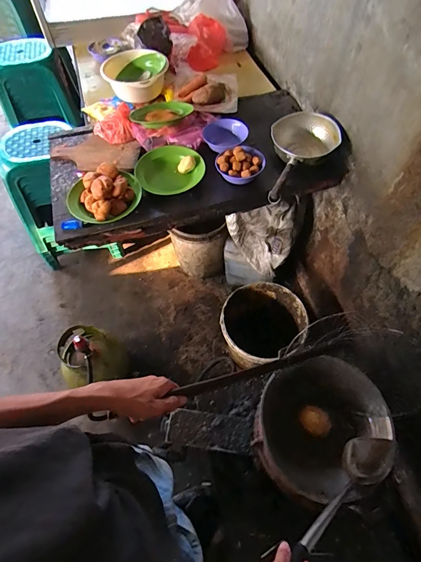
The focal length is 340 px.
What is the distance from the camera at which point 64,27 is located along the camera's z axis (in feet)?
5.356

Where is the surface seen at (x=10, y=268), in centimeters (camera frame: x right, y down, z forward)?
(-108.9, -6.9, 183.5)

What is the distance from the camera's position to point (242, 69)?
1.530m

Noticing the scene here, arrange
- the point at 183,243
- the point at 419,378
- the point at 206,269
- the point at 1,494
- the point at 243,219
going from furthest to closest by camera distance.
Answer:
1. the point at 206,269
2. the point at 183,243
3. the point at 243,219
4. the point at 419,378
5. the point at 1,494

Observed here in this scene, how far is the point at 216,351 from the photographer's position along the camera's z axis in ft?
5.152

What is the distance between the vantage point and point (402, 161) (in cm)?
84.9

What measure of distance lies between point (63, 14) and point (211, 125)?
139.7 centimetres

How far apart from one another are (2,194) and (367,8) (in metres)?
2.134

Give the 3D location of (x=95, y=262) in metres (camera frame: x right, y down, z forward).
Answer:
(-0.628, -0.102, 1.849)

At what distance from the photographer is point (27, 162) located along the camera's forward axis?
1.359m

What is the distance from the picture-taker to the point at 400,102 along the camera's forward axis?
0.804 meters

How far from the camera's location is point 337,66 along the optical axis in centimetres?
101.6

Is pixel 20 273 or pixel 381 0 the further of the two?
pixel 20 273

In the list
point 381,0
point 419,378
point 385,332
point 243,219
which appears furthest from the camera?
point 243,219

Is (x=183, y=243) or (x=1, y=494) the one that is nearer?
(x=1, y=494)

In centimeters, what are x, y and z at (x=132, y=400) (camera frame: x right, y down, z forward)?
(-11.4, 17.5, 49.5)

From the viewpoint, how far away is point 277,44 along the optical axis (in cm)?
134.2

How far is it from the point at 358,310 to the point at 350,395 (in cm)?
47.1

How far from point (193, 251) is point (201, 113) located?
0.572 metres

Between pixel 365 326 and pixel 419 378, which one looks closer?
pixel 419 378

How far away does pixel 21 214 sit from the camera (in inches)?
60.82

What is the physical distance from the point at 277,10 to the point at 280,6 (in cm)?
3.0

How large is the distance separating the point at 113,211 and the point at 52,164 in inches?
13.73
